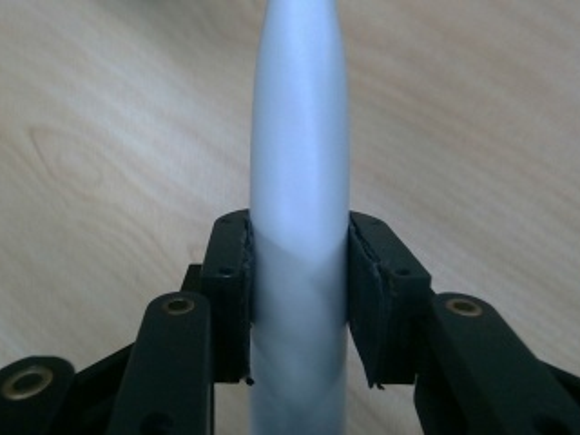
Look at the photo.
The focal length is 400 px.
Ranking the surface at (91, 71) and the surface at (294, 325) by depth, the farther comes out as the surface at (91, 71).
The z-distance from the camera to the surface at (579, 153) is 188mm.
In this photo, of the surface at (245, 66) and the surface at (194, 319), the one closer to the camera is the surface at (194, 319).
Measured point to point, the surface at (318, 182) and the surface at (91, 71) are 157mm apart.
